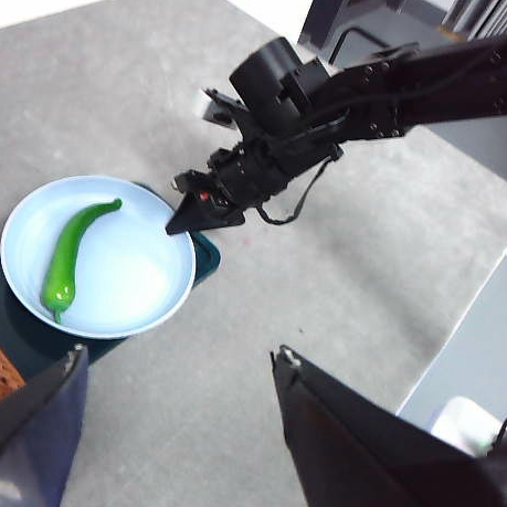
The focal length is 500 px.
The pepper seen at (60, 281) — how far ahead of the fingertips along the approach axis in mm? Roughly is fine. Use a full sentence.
Looking down the gripper's axis, the fingertips are behind the pepper seen at (60, 281) by 356 mm.
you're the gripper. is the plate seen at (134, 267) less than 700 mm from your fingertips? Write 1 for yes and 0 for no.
1
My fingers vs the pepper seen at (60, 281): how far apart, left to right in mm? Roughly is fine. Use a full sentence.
Lining my fingers up with the pepper seen at (60, 281) takes a sideways move of 125 mm to the left.
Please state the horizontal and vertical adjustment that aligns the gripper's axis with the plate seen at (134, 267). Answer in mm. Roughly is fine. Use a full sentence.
The in-plane displacement from the gripper axis to the plate seen at (134, 267) amounts to 55 mm to the left and 133 mm down.
